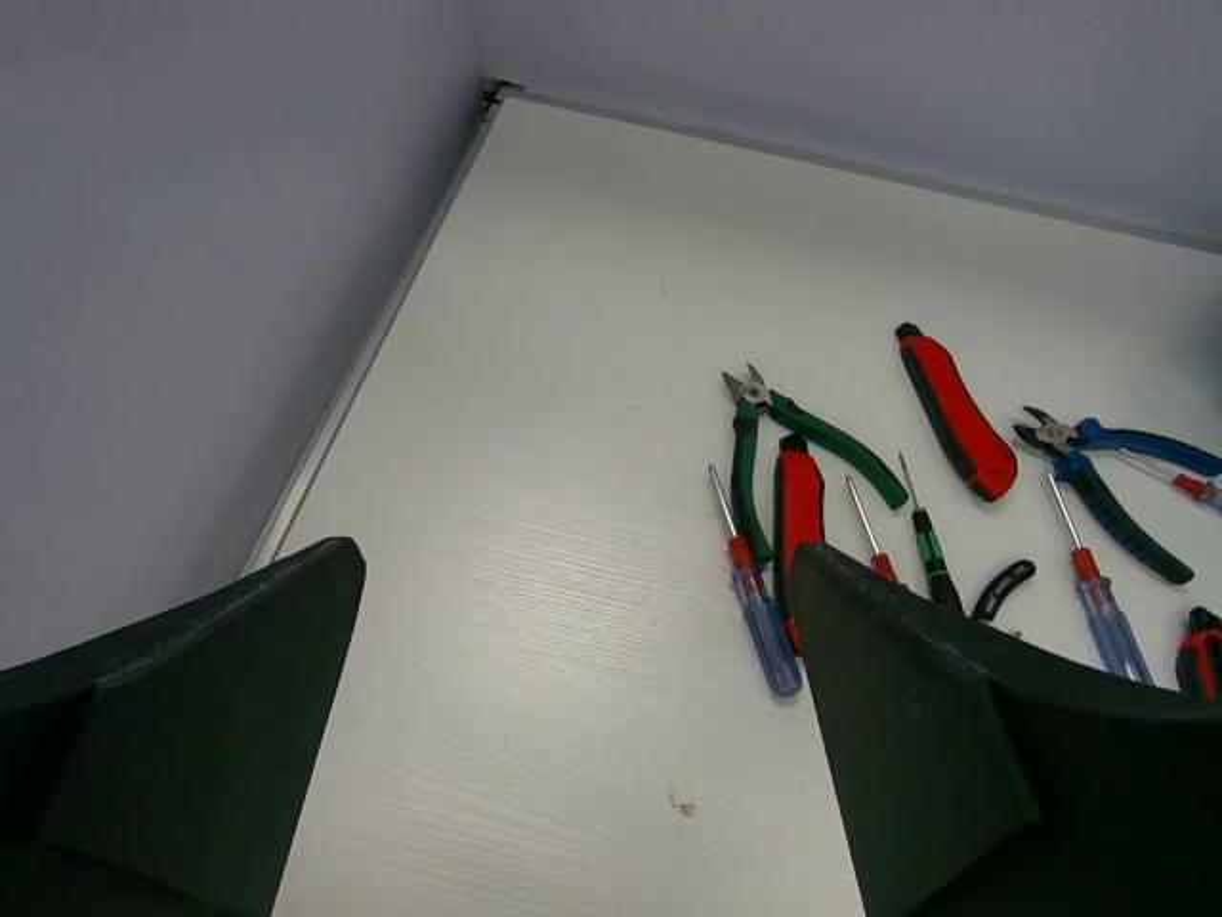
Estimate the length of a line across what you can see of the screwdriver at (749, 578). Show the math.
True size ~ 15.6 cm
Opposite edges: (709, 465), (790, 695)
Size in pixels = sqrt((790 - 709)**2 + (695 - 465)**2) = 244 px
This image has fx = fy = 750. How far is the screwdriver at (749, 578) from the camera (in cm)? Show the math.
Depth = focal length * true size / size in pixels = 750 * 15.6 / 244 = 48.0 cm
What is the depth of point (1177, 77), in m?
0.569
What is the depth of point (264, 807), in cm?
10.9
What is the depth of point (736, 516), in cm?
49.4
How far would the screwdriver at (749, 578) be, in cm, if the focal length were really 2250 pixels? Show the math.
Depth = focal length * true size / size in pixels = 2250 * 15.6 / 244 = 143.9 cm
